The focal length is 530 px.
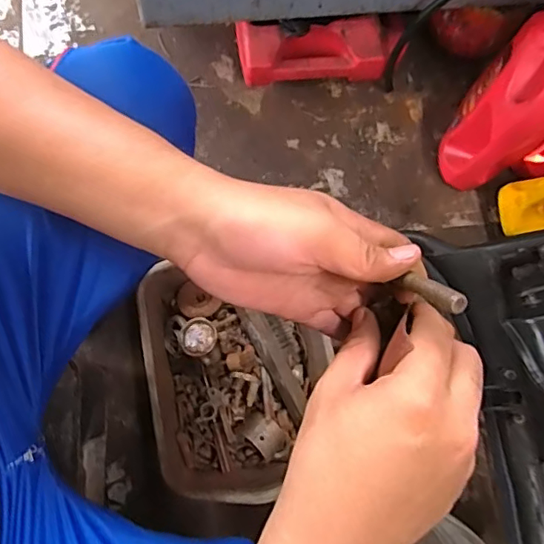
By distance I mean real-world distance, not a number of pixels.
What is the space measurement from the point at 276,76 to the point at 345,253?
669 millimetres

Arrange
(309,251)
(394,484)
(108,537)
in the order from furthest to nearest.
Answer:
1. (108,537)
2. (309,251)
3. (394,484)

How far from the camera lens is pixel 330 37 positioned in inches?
34.67

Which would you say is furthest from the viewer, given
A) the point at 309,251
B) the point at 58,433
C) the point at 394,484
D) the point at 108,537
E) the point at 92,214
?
the point at 58,433

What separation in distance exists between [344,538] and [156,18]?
2.364ft

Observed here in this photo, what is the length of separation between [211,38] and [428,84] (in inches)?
16.13

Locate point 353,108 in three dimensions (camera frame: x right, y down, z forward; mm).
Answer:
(145, -295, 961)

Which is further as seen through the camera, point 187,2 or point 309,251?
point 187,2

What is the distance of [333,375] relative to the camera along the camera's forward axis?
0.308 metres

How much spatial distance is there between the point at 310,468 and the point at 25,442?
286mm

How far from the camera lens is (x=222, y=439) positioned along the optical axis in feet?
2.535

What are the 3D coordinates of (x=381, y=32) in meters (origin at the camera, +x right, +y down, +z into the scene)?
(0.183, -0.406, 0.903)

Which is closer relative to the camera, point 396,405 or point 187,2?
point 396,405

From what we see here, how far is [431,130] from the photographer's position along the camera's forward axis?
968mm

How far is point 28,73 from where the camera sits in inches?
12.53

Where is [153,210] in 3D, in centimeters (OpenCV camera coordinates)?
(-7.0, -3.6, 30.4)

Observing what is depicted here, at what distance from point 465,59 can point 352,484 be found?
93.5 centimetres

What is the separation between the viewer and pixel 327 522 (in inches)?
10.33

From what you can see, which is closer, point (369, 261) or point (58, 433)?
point (369, 261)

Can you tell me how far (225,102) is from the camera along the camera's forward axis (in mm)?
934

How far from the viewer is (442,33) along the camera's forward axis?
3.126 ft

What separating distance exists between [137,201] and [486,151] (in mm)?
667

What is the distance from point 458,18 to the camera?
2.910 ft
